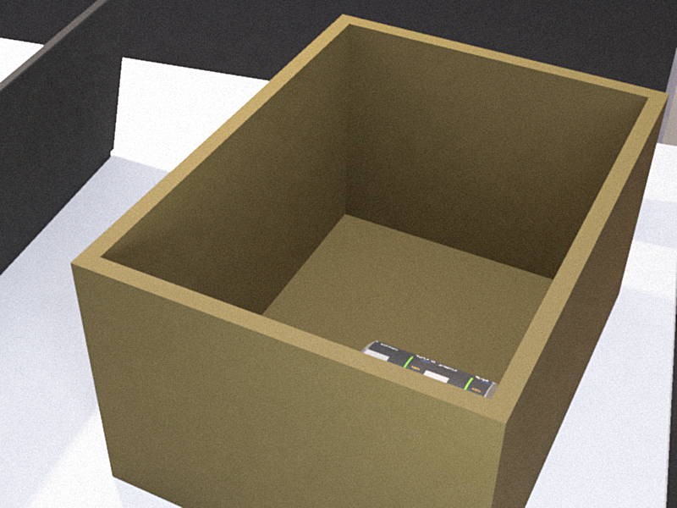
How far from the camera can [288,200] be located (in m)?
0.938

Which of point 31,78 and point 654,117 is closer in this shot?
point 654,117

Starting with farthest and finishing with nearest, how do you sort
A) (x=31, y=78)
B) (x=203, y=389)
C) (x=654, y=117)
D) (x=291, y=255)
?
(x=291, y=255)
(x=31, y=78)
(x=654, y=117)
(x=203, y=389)

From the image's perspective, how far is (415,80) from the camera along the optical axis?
3.100ft

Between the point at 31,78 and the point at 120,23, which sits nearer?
the point at 31,78

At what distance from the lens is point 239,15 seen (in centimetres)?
283.5

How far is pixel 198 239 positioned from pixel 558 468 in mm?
339

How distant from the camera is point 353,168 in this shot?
1.040 m

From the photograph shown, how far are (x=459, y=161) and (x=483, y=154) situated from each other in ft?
0.087

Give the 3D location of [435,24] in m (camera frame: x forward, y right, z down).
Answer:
(2.810, 0.262, -0.618)

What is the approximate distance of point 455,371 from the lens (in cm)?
81.2

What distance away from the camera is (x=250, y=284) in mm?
916

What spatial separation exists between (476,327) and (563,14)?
6.908 feet

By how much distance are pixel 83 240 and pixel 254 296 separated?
0.220 metres

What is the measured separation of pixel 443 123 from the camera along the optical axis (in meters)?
0.959

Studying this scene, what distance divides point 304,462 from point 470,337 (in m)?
0.297

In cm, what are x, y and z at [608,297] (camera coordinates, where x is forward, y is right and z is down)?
(91.0, 23.6, 3.8)

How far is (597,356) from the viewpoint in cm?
93.0

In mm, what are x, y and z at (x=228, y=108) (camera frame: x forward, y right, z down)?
(1242, -132, -173)

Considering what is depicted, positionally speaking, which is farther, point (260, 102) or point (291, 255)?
point (291, 255)

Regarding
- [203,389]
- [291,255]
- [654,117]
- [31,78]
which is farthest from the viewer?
[291,255]

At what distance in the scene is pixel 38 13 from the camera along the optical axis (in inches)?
111.41

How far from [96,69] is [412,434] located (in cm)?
56.9
